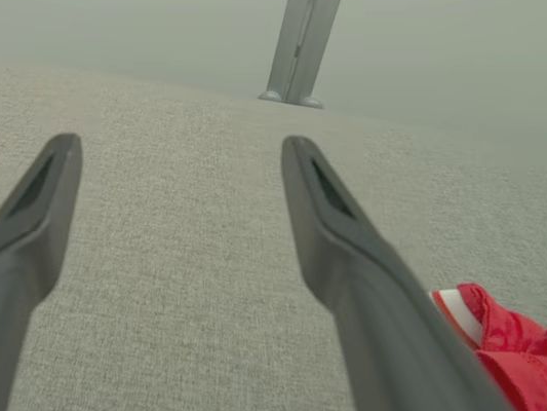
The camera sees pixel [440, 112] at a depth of 89.1 cm.
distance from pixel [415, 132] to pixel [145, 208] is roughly 29.5 cm
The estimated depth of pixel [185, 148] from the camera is 37.4 cm.
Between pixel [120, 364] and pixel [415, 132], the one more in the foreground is pixel [120, 364].
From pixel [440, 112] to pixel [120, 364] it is 77.9 cm.
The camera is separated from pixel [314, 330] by 27.2 cm.
